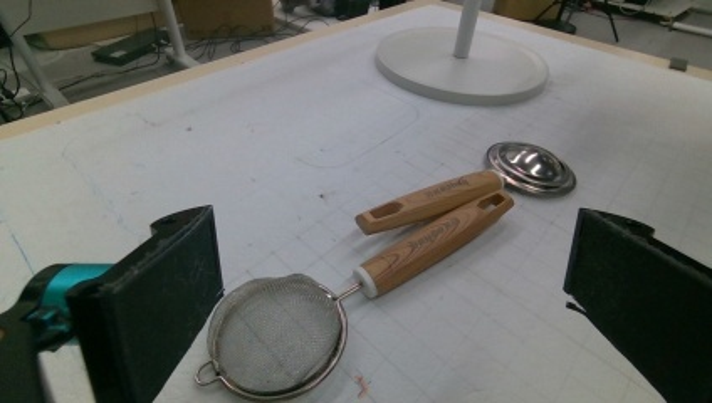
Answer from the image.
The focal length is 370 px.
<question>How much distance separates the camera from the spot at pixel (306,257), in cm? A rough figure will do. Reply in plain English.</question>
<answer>Looks like 23 cm.</answer>
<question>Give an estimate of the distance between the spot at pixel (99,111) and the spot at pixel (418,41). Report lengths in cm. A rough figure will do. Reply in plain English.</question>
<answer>About 38 cm apart.</answer>
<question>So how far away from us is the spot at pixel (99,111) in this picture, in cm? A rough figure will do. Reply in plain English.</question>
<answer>It's about 35 cm away.</answer>
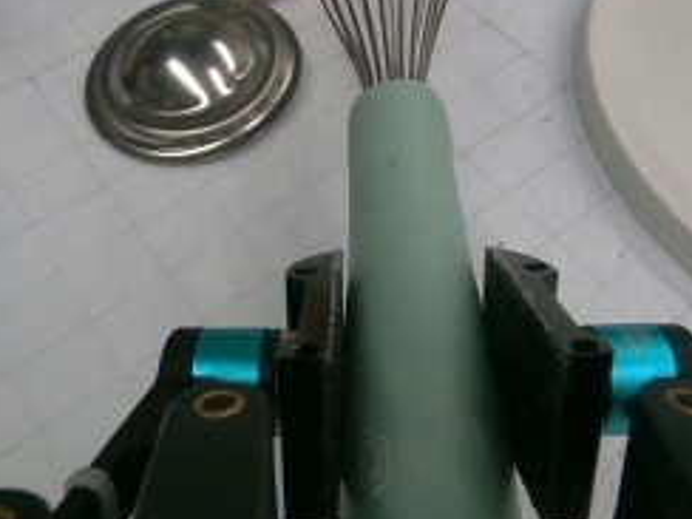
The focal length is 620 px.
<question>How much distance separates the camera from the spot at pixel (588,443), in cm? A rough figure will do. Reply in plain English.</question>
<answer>Looks like 7 cm.</answer>
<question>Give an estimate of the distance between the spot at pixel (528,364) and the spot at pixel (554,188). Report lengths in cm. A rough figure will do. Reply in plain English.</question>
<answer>About 12 cm apart.</answer>
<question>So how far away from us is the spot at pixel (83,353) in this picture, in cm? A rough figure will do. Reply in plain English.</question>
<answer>It's about 17 cm away.</answer>
